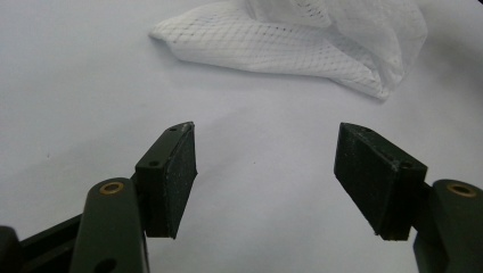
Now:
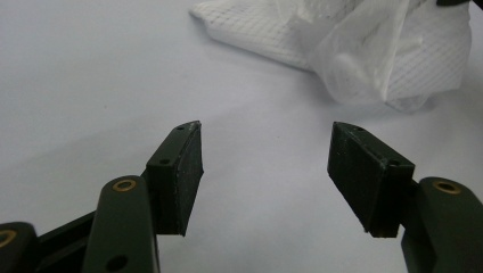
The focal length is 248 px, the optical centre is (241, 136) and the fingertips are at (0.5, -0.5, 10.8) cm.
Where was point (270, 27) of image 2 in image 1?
[242, 36]
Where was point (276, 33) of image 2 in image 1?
[248, 42]
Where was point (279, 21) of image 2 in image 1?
[251, 26]
